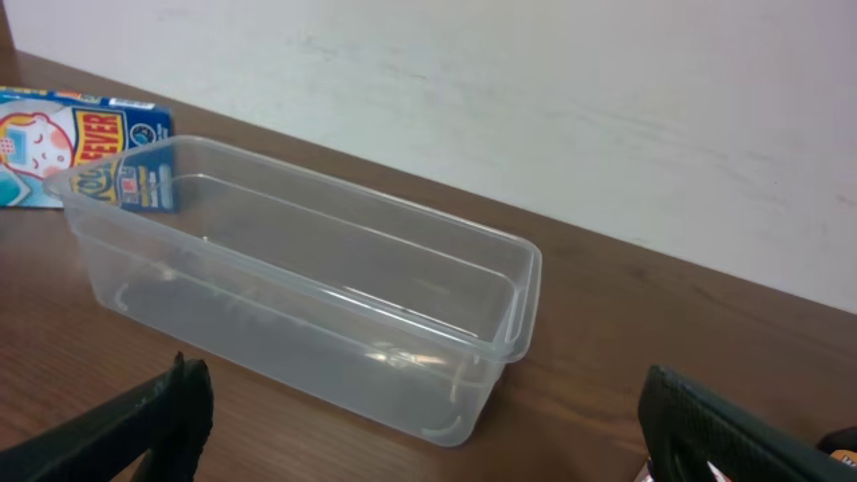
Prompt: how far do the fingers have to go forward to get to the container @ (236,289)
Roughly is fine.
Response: roughly 15 centimeters

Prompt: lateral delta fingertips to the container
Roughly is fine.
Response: left: 11 centimeters

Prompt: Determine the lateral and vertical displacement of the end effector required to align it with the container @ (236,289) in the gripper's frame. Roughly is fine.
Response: left: 11 centimeters, down: 6 centimeters

